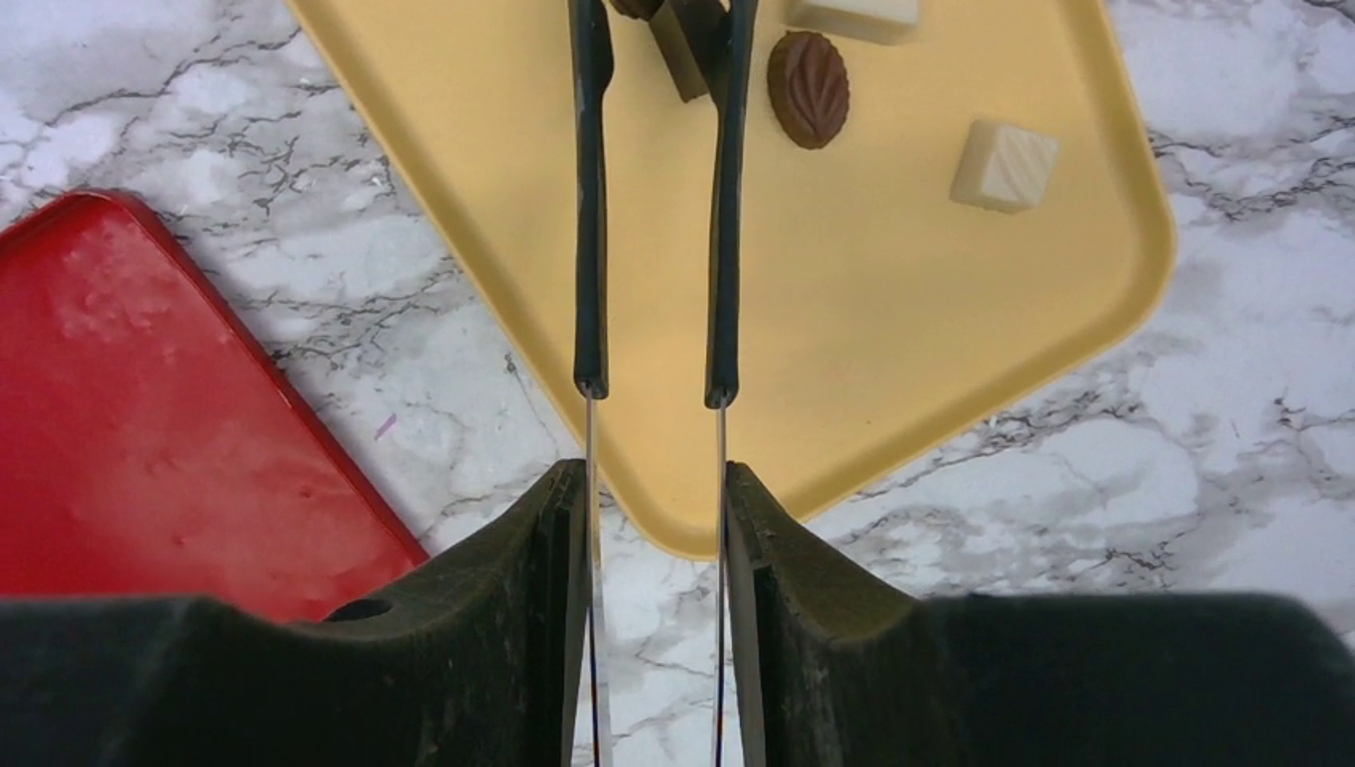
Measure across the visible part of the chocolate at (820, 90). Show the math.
Physical size ≈ 2.5 cm
Endpoints: (769, 90), (849, 90)
Size in the image = 849 - 769 = 80 px
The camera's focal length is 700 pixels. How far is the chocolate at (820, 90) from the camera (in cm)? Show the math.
Distance from the camera = focal length · physical size / size in the image = 700 · 2.5 / 80 = 21.9 cm
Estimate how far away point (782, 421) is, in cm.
26.0
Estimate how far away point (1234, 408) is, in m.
0.285
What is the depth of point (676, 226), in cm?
23.7
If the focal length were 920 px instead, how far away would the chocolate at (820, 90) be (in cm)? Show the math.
Distance from the camera = focal length · physical size / size in the image = 920 · 2.5 / 80 = 28.8 cm
